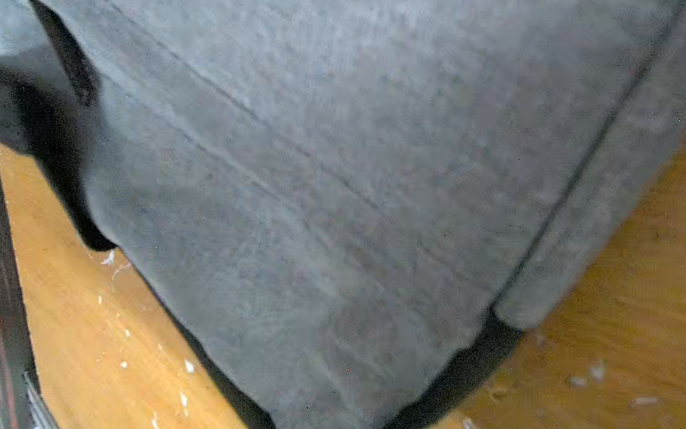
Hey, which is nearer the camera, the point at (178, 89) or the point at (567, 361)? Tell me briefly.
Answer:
Going with the point at (567, 361).
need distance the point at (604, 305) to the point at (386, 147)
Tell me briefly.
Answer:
It comes to 48 millimeters.
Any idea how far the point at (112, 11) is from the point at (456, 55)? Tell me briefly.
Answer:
I'd say 96 millimeters.
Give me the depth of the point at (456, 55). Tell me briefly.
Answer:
Close to 67 millimeters.
